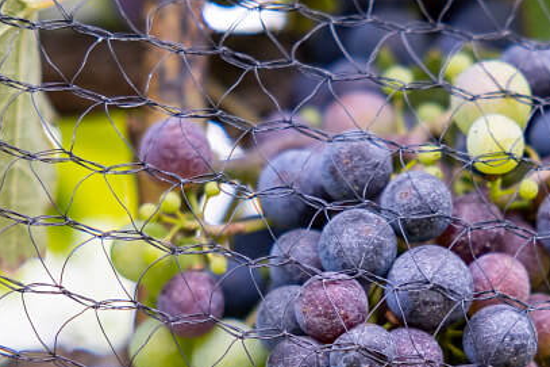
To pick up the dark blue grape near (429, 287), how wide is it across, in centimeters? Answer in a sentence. The dark blue grape near (429, 287) measures 1.4 centimeters across.
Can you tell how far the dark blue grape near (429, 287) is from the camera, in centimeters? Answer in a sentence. Along the camera's viewing axis, the dark blue grape near (429, 287) is 25.9 centimeters out.
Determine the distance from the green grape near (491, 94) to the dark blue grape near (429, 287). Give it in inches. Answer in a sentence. As the crow flies, the green grape near (491, 94) to the dark blue grape near (429, 287) is 1.7 inches.
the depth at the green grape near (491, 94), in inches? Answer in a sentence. Seen from the camera, the green grape near (491, 94) lies at a depth of 11.2 inches.
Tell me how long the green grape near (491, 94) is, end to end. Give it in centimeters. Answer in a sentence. The length of the green grape near (491, 94) is about 1.4 centimeters.
